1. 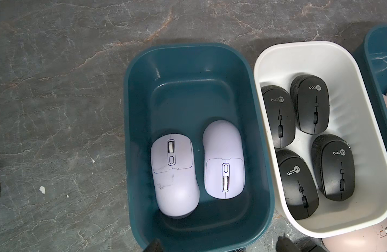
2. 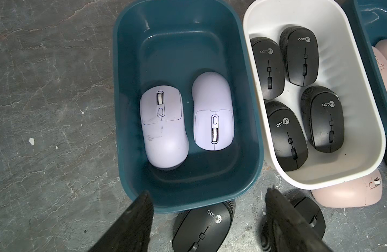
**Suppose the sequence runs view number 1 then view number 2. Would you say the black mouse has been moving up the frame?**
Yes.

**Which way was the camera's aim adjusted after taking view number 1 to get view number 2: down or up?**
Down.

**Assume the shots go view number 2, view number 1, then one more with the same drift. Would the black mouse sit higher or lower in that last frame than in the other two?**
Lower.

